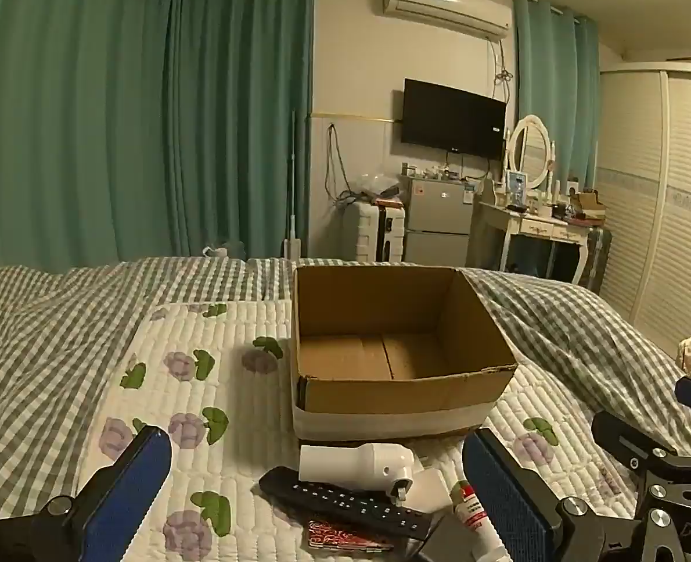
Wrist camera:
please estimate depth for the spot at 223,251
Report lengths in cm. 166.6 cm
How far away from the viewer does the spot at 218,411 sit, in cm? 34.8 cm
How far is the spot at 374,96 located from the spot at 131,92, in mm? 1446 mm
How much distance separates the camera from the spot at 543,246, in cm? 243.6 cm
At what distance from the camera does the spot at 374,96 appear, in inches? 82.7 in
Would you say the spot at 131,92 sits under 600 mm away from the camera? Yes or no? no
